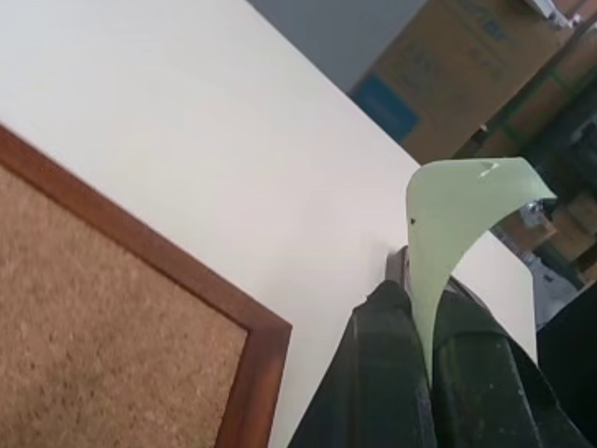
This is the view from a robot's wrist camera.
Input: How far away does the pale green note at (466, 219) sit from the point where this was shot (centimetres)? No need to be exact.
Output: 9
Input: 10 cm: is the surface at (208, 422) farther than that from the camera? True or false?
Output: True.
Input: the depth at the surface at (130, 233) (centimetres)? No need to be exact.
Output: 25
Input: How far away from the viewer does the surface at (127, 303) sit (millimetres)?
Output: 225
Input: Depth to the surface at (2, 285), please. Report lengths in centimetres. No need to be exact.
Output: 20
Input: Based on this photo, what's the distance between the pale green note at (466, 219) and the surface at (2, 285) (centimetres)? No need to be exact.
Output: 16
